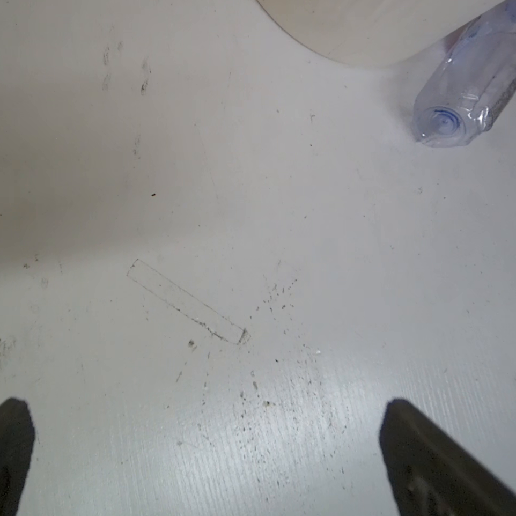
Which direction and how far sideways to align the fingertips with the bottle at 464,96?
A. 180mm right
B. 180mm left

A.

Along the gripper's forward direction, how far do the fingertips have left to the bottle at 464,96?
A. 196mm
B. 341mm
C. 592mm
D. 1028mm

A.

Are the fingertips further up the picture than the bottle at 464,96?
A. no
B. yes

A.

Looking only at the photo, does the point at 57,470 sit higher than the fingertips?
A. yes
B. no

B.

